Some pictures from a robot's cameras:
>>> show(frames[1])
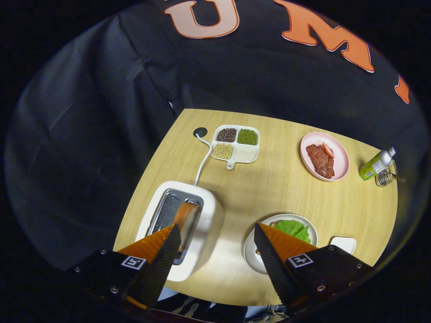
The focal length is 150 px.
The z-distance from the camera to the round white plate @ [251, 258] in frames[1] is 289 mm.
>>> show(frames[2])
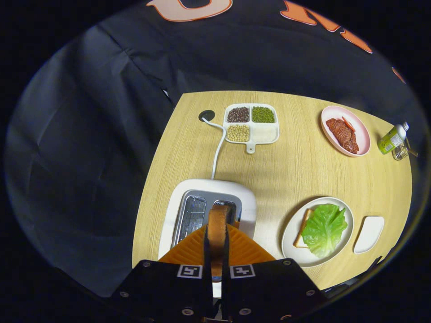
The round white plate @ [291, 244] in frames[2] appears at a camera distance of 253 mm.
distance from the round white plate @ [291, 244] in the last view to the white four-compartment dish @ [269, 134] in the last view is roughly 334 mm
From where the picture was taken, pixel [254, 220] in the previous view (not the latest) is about 359 mm away.
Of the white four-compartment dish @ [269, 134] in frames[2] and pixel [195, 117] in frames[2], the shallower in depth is the white four-compartment dish @ [269, 134] in frames[2].
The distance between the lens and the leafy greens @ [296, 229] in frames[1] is 301 mm.
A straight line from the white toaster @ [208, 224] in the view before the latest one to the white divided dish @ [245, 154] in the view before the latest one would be 306 mm long.
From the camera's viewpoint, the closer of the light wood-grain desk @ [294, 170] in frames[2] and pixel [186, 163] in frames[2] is the light wood-grain desk @ [294, 170] in frames[2].
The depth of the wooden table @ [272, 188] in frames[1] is 407 mm.
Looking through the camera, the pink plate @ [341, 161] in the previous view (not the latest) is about 403 mm away.
